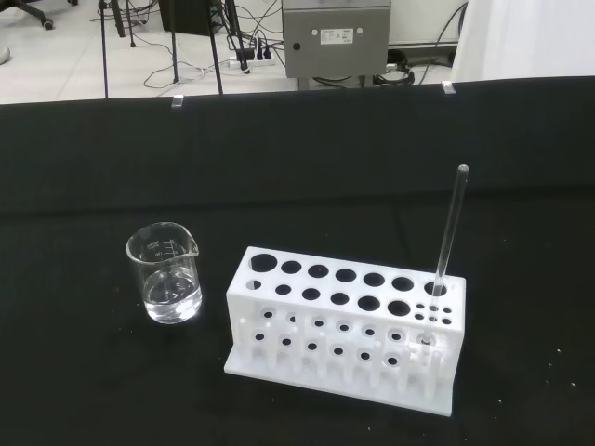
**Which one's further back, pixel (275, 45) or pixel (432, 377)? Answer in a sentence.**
In terms of distance to the camera, between pixel (275, 45) and pixel (432, 377) the larger belongs to pixel (275, 45).

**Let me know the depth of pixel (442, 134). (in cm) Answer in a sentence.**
Pixel (442, 134) has a depth from the camera of 93.5 centimeters.

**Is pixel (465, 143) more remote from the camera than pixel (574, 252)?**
Yes

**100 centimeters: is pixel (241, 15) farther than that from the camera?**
Yes

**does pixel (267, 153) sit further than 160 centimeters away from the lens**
No

